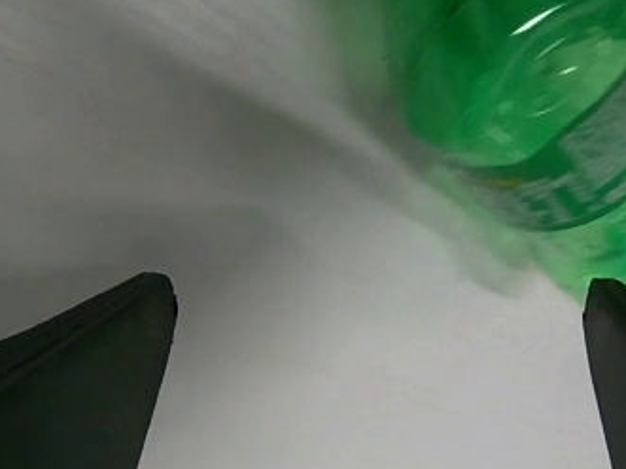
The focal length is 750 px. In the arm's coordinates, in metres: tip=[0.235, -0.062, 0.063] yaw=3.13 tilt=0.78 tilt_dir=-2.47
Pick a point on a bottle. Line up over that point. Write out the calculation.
Bottle: at (545, 93)
Going straight down, the gripper lands at: (255, 207)
Gap right in the picture ≈ 0.041 m
Gap up in the picture ≈ 0.034 m
Picture right, in the arm's axes = (cos(yaw), sin(yaw)) = (cos(3.13), sin(3.13)) = (-1.000, 0.012)
Picture up, in the arm's axes = (-sin(yaw), cos(yaw)) = (-0.012, -1.000)
Move = gap right × picture right + gap up × picture up = 0.041 × (-1.000, 0.012) + 0.034 × (-0.012, -1.000) = (-0.041, -0.034) m
Target = tip + move = (0.235, -0.062) + (-0.041, -0.034) = (0.194, -0.096) m
Distance to move = √((-0.041)² + (-0.034)²) = 0.053 m
Already lined up (within 0.02 m)? 0.053 ≥ 0.02, so no
